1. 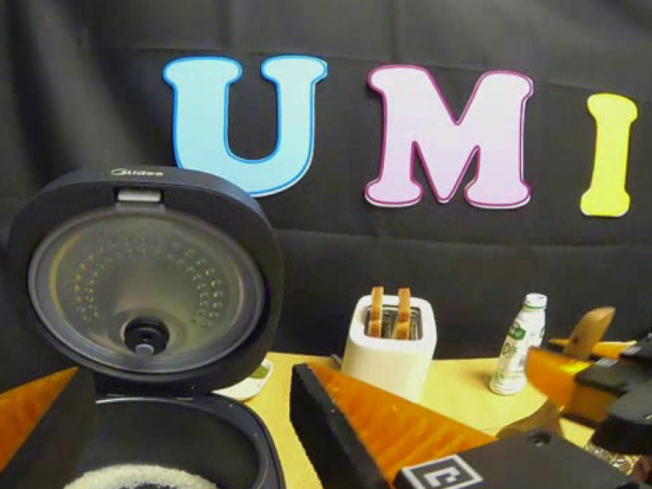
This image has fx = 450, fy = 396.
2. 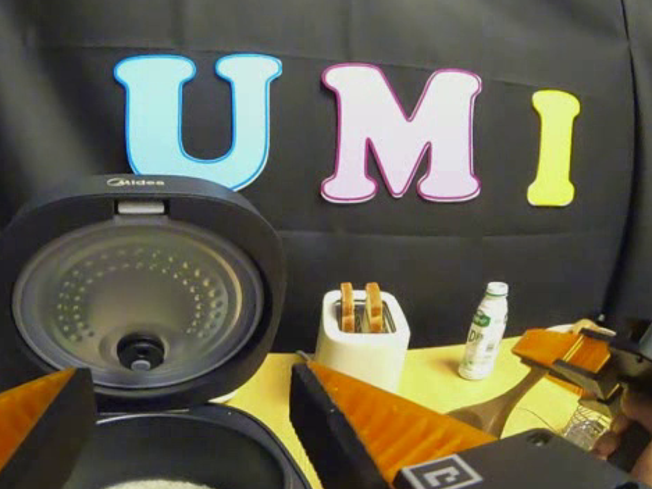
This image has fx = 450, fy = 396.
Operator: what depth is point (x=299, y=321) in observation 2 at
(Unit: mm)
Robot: 906mm
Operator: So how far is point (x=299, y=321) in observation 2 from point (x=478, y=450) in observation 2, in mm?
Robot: 831mm
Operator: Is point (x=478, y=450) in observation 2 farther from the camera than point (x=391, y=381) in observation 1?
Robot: No
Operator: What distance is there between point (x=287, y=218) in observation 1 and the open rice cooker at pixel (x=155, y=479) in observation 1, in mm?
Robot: 610mm
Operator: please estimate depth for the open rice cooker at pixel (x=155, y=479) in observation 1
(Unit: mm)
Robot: 376mm
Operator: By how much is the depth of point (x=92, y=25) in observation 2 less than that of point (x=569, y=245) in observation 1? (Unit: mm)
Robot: 126mm
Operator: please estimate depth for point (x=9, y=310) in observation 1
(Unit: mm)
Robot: 831mm
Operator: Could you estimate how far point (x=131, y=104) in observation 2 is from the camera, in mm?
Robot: 753mm
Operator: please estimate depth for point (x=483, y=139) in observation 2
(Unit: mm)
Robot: 880mm
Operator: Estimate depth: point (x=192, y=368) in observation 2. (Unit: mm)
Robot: 384mm
